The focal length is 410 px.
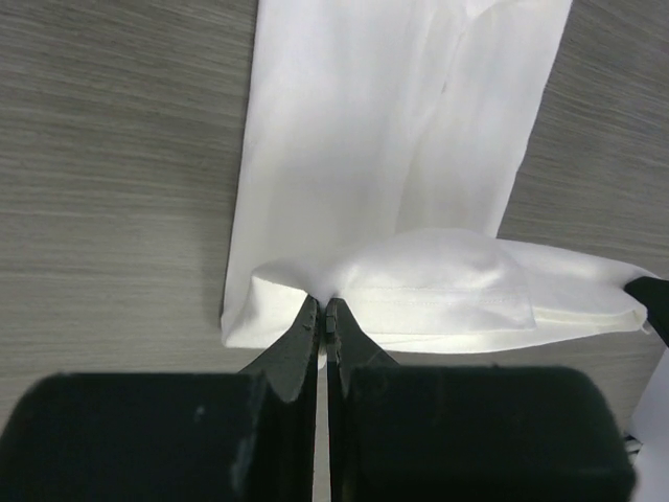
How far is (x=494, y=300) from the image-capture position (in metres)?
0.182

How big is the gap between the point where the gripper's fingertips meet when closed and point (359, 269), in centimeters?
2.2

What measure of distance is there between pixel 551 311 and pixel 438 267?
0.241ft

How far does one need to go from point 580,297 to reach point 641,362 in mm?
440

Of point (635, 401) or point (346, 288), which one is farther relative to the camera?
point (635, 401)

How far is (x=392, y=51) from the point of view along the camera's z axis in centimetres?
25.5

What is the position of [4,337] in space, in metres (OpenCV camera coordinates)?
(-0.185, 0.047, 0.227)

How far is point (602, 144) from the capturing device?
0.366 m

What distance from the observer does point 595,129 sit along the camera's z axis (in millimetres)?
356

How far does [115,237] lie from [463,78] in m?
0.247

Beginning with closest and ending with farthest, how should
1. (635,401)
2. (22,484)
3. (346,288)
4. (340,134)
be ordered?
(22,484) < (346,288) < (340,134) < (635,401)

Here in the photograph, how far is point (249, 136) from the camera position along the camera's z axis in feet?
0.794

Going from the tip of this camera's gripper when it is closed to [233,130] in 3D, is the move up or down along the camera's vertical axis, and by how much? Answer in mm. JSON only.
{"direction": "up", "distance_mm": 90}

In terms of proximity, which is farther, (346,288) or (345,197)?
(345,197)

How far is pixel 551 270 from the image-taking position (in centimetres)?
22.1

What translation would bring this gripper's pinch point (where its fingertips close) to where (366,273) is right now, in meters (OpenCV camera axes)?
(0.016, -0.010, 0.013)

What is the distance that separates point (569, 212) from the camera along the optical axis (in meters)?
0.379

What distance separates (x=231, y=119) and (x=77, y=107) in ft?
0.251

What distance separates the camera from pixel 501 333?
0.189 metres

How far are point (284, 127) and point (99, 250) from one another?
0.128 meters

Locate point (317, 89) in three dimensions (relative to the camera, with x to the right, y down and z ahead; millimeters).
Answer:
(-11, -99, 247)

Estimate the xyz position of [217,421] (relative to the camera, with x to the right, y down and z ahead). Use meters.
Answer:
(-0.009, 0.013, 0.031)

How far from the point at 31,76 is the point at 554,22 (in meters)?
0.333

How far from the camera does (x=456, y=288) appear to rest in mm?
175

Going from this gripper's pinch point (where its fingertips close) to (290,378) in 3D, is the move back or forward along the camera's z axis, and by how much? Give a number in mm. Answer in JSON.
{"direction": "back", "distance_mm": 74}

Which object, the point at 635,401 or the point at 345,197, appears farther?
the point at 635,401

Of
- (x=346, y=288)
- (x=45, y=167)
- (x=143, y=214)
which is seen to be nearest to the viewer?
(x=346, y=288)
